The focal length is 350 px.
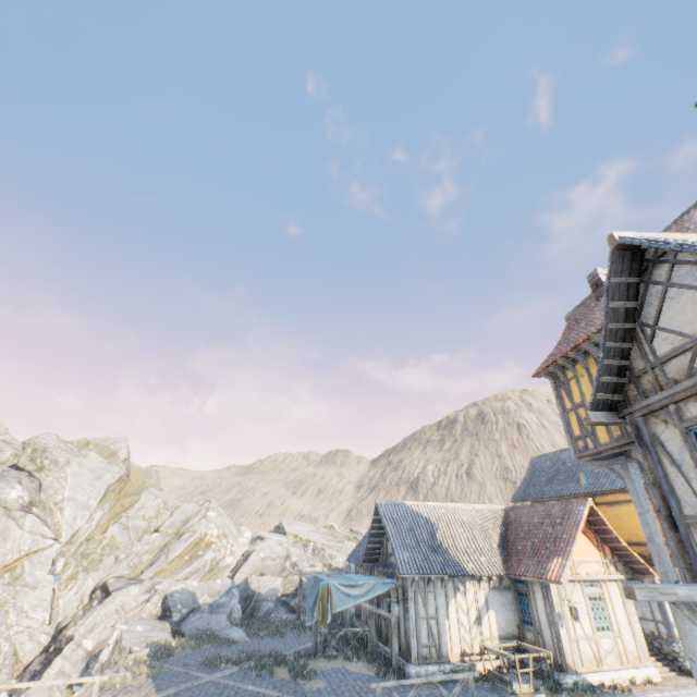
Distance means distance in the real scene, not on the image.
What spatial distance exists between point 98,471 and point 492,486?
72.0 m

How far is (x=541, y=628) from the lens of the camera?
1412cm

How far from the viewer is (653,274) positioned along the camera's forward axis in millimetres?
6719

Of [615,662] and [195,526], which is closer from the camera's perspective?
[615,662]

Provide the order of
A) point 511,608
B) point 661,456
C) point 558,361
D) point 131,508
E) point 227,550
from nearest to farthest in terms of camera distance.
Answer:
point 661,456
point 558,361
point 511,608
point 227,550
point 131,508

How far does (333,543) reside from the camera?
3644cm

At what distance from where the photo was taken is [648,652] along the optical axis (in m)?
14.9

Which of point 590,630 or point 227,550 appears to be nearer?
point 590,630

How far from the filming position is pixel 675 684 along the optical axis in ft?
43.3

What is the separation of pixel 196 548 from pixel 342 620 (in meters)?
11.5

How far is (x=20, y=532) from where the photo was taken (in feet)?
69.4

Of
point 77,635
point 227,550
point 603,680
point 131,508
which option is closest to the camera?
point 603,680

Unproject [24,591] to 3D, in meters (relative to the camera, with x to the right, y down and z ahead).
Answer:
(-18.32, 13.76, 19.70)

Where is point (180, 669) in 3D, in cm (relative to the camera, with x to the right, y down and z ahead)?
(-676, 1288, 1400)

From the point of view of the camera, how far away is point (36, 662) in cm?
1795

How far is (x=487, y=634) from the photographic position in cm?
1483

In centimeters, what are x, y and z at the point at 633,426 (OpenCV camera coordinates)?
(580, 159, 710)

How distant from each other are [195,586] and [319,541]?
16682 mm

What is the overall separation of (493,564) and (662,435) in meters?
12.8

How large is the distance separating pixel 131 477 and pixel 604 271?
40508mm

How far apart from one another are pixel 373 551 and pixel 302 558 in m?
13.1

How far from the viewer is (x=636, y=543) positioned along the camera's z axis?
16.1 m

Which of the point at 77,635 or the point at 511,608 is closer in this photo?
the point at 511,608
